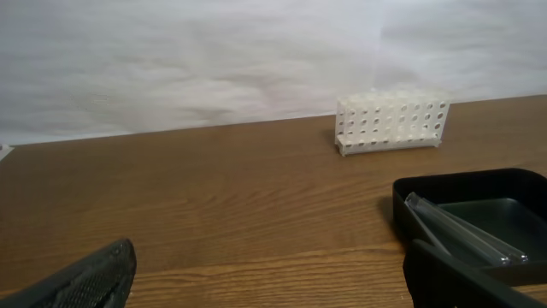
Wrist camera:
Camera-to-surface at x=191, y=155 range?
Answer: 52.5 cm
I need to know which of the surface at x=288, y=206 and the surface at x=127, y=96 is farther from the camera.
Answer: the surface at x=127, y=96
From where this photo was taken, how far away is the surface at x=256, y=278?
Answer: 28.8 cm
